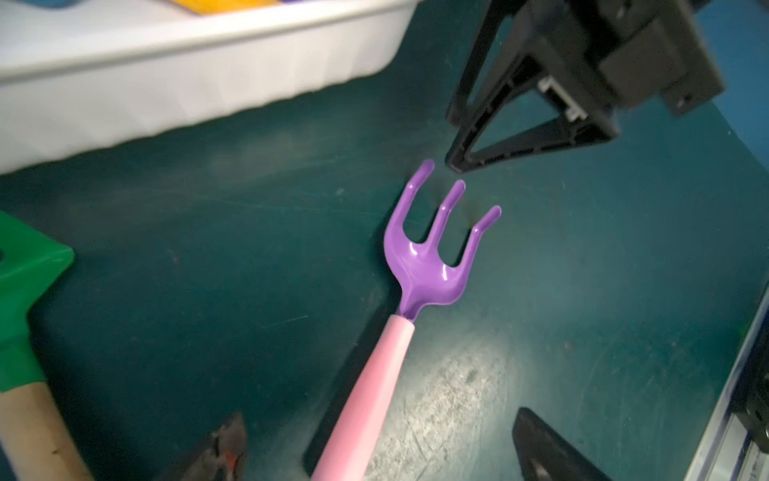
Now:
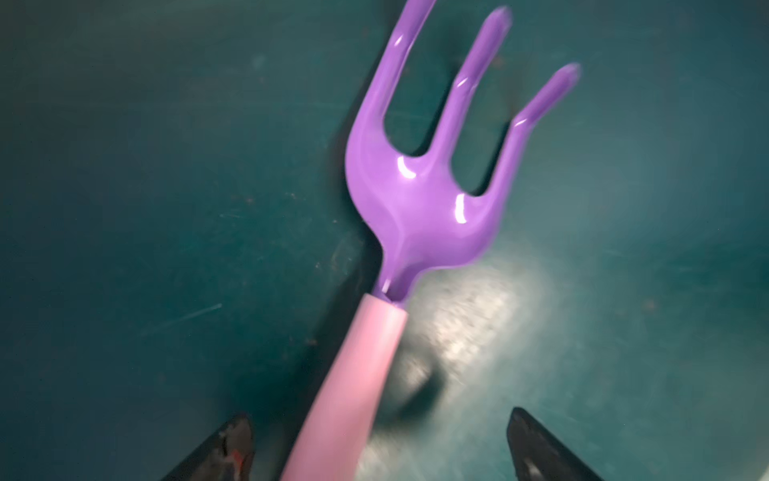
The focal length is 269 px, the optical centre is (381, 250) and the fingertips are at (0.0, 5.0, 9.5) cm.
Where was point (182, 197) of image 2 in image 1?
[293, 254]
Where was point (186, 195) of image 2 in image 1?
[295, 253]
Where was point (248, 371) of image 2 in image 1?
[317, 358]
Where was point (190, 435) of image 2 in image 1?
[277, 397]
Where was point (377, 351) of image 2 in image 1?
[398, 347]
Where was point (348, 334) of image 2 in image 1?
[381, 335]
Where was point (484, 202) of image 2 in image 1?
[457, 270]
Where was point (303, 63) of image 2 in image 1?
[361, 193]
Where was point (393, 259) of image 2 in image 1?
[407, 296]
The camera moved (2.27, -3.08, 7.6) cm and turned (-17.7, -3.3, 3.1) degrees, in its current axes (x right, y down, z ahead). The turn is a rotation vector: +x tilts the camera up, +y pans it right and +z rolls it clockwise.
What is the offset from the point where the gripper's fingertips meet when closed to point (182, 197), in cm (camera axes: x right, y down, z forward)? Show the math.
Match in image 1: (293, 254)
Lens distortion: small
With the camera's turn undone = (293, 254) rotated by (17.7, 3.3, -3.1) degrees = (305, 174)
Parallax in x = 305 - 182 = 123 px
Pixels from centre = 305 - 381 = -76 px
Depth = (focal length * move right - pixels from centre * move ahead) / parallax = (269 * 2.27 - (-76) * 7.6) / 123 = (610.63 - (-577.6)) / 123 = 1188.23 / 123 = 9.7 cm
Right of the camera = (x - centre x) * depth / focal length = (182 - 381) * 9.7 / 269 = -7.2 cm
Down from the camera = (y - centre y) * depth / focal length = (197 - 250) * 9.7 / 269 = -1.9 cm
From the fingertips = (right, down, depth) - fingertips = (-7.2, -1.9, 9.7) - (0.0, 5.0, 9.5) = (-7.2, -6.9, 0.2) cm
Between the fingers? no
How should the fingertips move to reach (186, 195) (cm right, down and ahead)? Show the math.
Match in image 1: (295, 253)
Lens distortion: small
With the camera's turn undone = (295, 253) rotated by (17.7, 3.3, -3.1) degrees = (307, 173)
Parallax in x = 307 - 186 = 121 px
Pixels from centre = 307 - 381 = -74 px
Depth = (focal length * move right - pixels from centre * move ahead) / parallax = (269 * 2.27 - (-74) * 7.6) / 121 = (610.63 - (-562.4)) / 121 = 1173.03 / 121 = 9.7 cm
Right of the camera = (x - centre x) * depth / focal length = (186 - 381) * 9.7 / 269 = -7.0 cm
Down from the camera = (y - centre y) * depth / focal length = (195 - 250) * 9.7 / 269 = -2.0 cm
From the fingertips = (right, down, depth) - fingertips = (-7.0, -2.0, 9.7) - (0.0, 5.0, 9.5) = (-7.0, -7.0, 0.2) cm
Between the fingers? no
